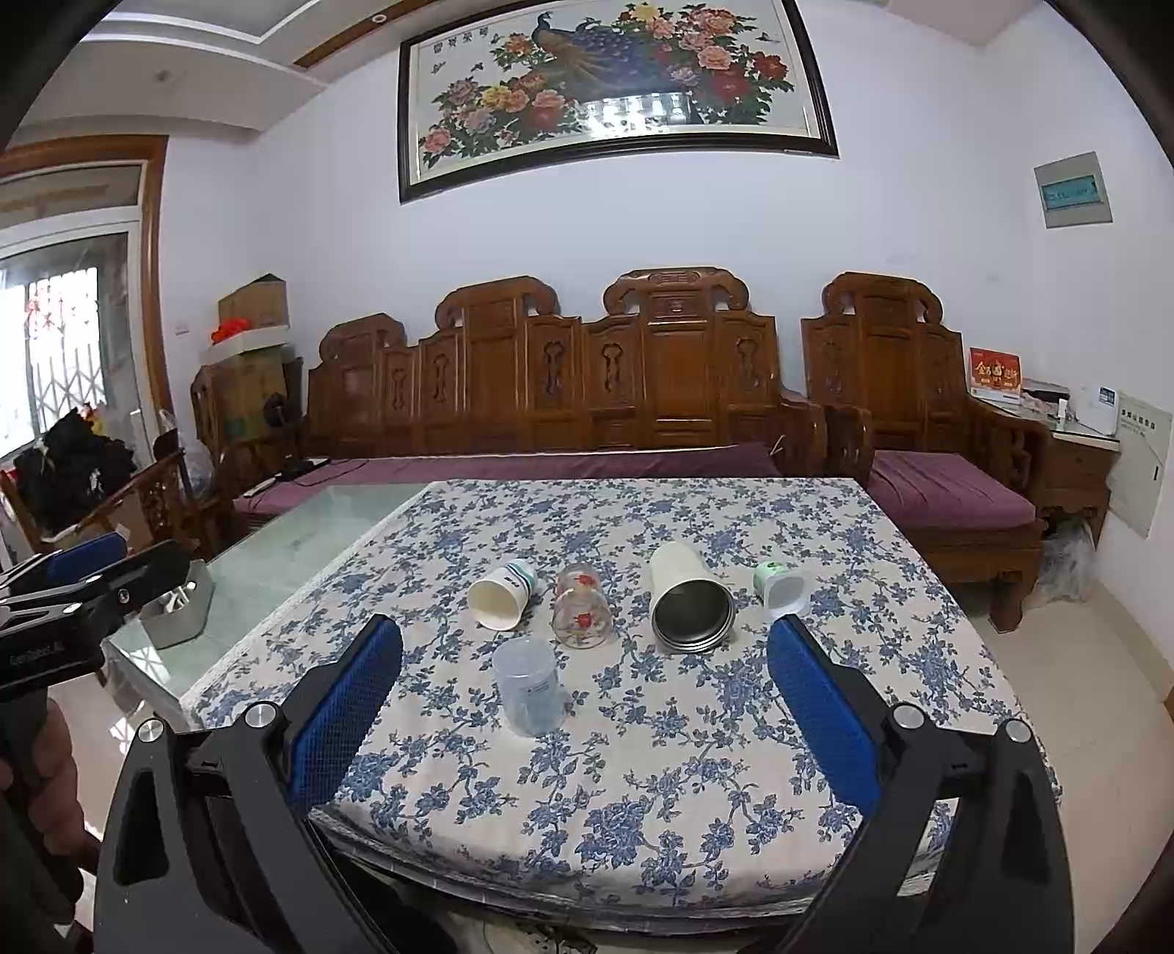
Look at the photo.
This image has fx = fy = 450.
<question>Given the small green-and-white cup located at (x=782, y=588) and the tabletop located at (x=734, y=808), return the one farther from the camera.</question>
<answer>The small green-and-white cup.</answer>
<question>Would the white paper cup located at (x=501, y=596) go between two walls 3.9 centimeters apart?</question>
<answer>No.</answer>
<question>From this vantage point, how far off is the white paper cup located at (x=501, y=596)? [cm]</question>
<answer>52.1 centimeters.</answer>
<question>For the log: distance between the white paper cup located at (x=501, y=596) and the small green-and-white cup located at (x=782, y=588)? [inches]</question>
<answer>13.1 inches.</answer>
